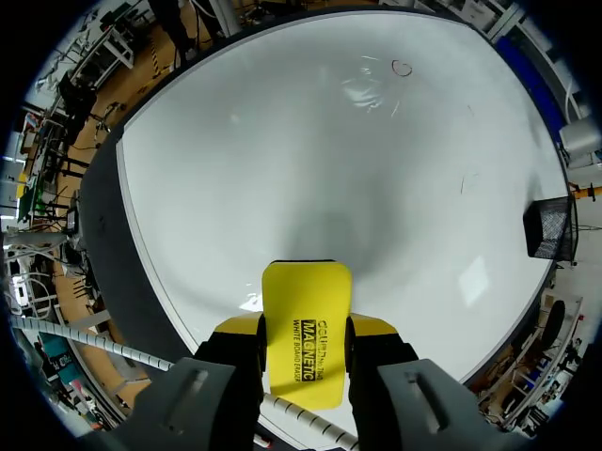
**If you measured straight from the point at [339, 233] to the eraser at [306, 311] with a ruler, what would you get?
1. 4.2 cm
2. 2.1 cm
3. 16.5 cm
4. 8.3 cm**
4

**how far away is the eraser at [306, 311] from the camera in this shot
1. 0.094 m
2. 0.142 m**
1

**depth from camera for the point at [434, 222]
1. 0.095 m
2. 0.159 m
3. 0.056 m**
2

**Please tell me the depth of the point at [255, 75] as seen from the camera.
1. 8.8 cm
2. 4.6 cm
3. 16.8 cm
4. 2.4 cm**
3

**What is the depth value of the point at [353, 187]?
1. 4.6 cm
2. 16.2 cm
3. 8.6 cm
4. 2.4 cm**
2

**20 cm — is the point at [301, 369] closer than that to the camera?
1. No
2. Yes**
2

